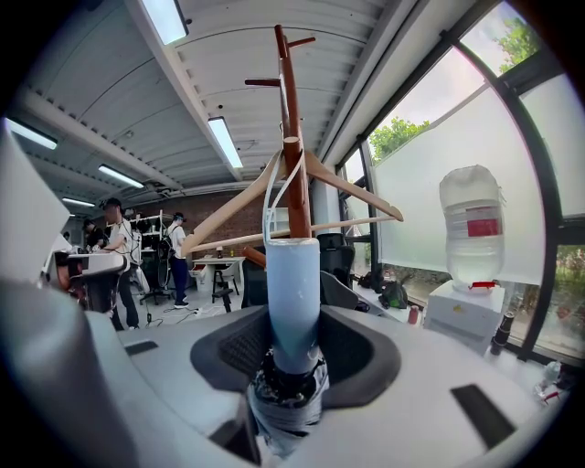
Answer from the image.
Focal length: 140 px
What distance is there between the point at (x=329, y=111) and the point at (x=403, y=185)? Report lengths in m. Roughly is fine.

1.5 m

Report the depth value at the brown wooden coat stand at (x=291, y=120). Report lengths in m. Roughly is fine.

0.2 m

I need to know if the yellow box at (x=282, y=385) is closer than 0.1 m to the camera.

not in frame

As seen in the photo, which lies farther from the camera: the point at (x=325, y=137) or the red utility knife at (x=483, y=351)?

not in this picture

